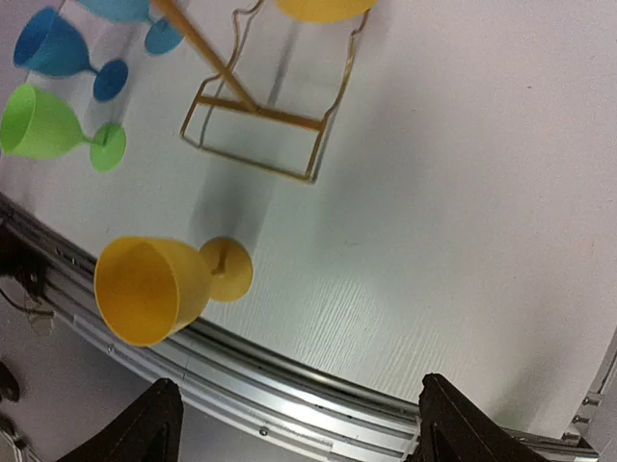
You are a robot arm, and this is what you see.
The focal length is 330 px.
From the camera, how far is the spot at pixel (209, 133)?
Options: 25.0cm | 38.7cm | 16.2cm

38.7cm

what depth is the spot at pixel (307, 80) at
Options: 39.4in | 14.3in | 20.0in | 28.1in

14.3in

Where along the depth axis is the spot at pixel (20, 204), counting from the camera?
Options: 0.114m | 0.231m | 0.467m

0.467m

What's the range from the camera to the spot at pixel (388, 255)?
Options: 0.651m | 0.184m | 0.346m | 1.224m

0.346m

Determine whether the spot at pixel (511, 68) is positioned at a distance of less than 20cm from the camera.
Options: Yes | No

No

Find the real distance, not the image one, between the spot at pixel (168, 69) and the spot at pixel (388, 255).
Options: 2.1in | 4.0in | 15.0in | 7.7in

15.0in

